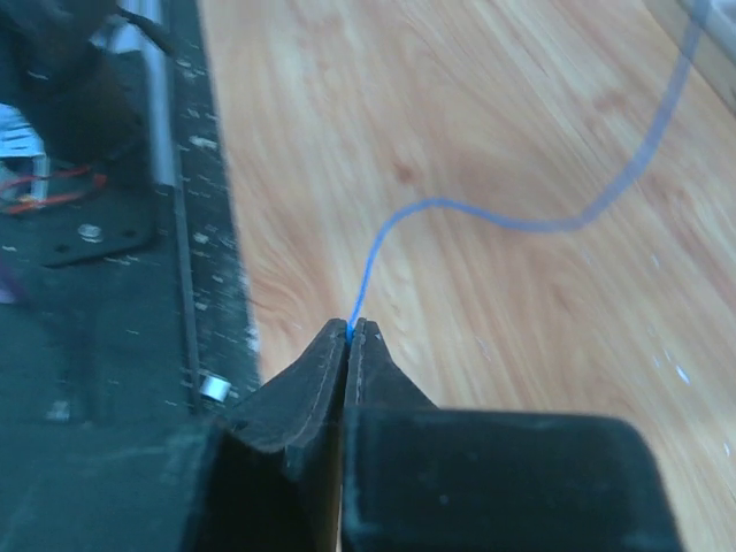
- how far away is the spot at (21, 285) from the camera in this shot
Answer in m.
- Its depth is about 0.287 m.
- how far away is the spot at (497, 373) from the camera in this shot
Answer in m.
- Its depth is about 0.258 m.
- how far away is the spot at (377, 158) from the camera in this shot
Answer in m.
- Its depth is about 0.339 m.
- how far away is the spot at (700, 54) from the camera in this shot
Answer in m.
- Its depth is about 0.368 m.
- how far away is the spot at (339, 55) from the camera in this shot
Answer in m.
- Its depth is about 0.398 m.
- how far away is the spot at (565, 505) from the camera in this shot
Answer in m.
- Its depth is about 0.029 m.
